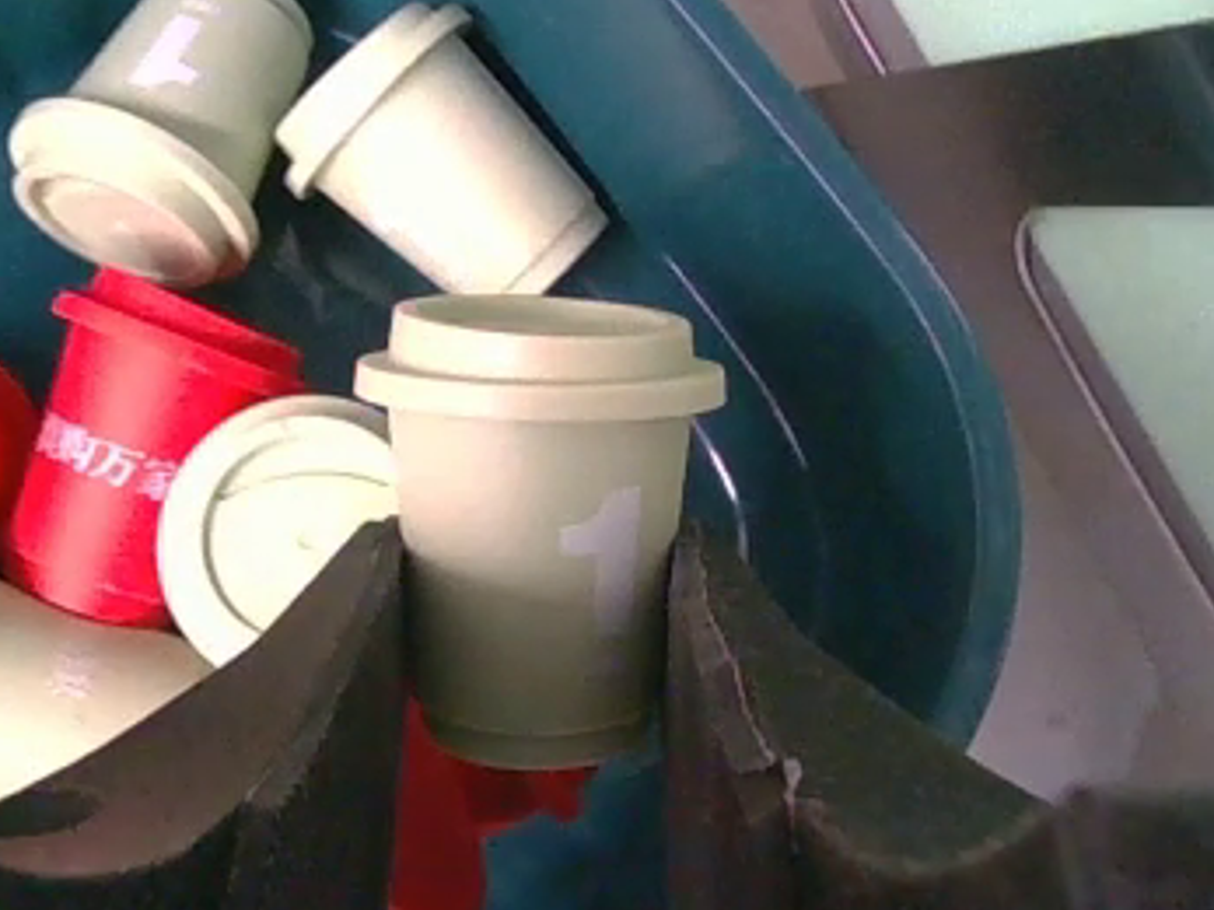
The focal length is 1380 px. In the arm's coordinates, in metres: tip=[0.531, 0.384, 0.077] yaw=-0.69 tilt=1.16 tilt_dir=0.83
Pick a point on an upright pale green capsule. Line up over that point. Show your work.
Upright pale green capsule: at (547, 495)
Where the gripper would land: (486, 563)
Error right in the picture ≈ 0.003 m
Error up in the picture ≈ 0.001 m
Picture right, in the arm's axes = (cos(yaw), sin(yaw)) = (cos(-0.69), sin(-0.69)) = (0.771, -0.637)
Picture up, in the arm's axes = (-sin(yaw), cos(yaw)) = (0.637, 0.771)
Move = error right * picture right + error up * picture up = 0.003 * (0.771, -0.637) + 0.001 * (0.637, 0.771) = (0.003, -0.001) m
Goal = tip + move = (0.531, 0.384) + (0.003, -0.001) = (0.534, 0.383) m
Distance to move = sqrt(0.003^2 + (-0.001)^2) = 0.003 m
Lined up before moving (within 0.02 m)? 0.003 < 0.02, so yes
